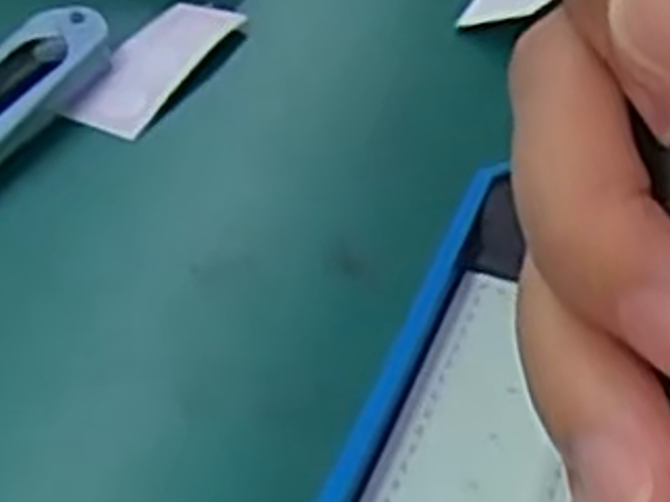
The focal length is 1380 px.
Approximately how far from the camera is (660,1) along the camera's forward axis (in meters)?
0.14

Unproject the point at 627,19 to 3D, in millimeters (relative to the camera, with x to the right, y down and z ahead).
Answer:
(29, -23, 135)

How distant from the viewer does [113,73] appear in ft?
0.94

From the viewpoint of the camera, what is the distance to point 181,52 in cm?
29.5

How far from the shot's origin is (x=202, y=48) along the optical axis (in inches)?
11.55

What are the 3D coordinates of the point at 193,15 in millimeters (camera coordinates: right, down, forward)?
(-31, -52, 306)

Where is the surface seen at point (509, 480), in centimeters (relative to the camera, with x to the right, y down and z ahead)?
(2.7, 3.5, 21.1)

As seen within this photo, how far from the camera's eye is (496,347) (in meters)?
0.23

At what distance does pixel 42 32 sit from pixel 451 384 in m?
0.12

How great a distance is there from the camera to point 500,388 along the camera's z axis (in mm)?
224

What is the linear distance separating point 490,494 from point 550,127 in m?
0.07

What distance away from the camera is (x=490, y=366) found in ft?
0.75

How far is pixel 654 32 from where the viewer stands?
13.4cm

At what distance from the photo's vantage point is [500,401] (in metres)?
0.22
